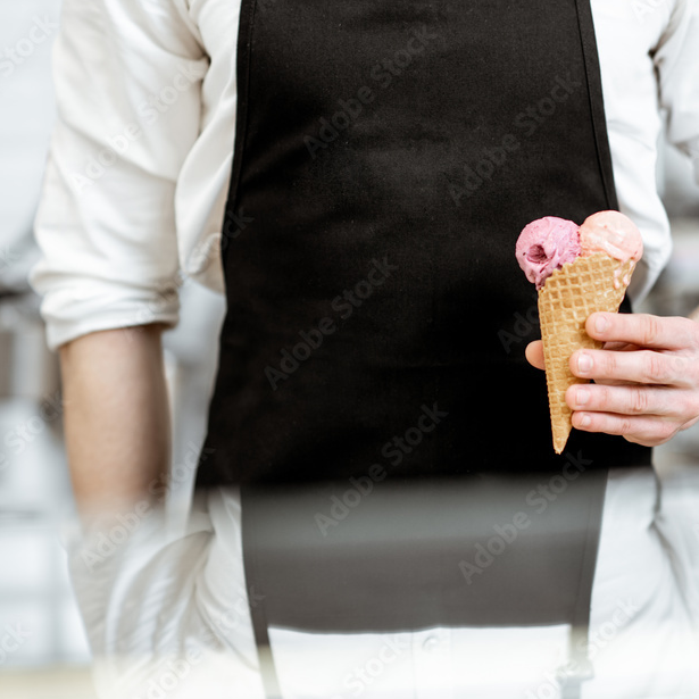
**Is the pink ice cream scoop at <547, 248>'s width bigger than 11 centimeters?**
No.

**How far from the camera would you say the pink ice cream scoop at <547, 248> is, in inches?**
~39.2 inches.

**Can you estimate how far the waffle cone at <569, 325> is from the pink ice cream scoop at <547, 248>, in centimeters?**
~5.4 centimeters.

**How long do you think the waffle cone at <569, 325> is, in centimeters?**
~13.4 centimeters.

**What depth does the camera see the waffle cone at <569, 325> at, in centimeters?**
~100.0 centimeters.

